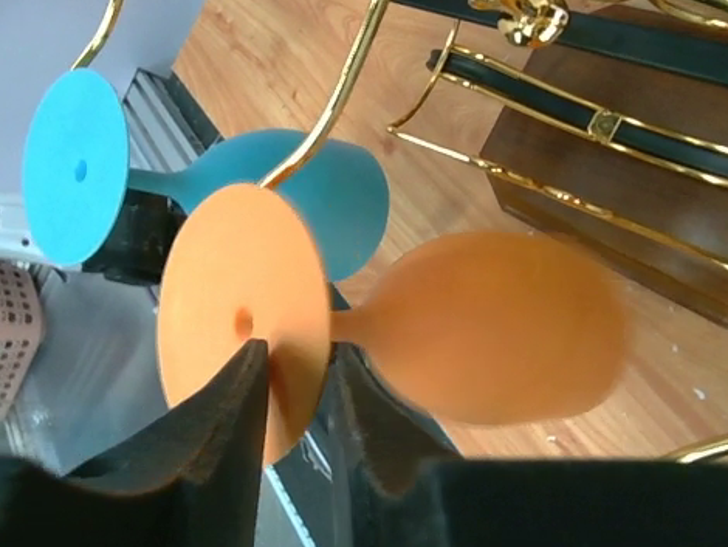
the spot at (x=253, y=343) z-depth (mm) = 141
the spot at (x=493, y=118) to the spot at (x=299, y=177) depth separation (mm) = 122
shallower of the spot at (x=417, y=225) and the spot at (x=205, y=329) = spot at (x=205, y=329)
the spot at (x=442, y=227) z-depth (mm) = 441
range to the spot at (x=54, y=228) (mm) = 230
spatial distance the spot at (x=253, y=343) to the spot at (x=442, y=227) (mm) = 315
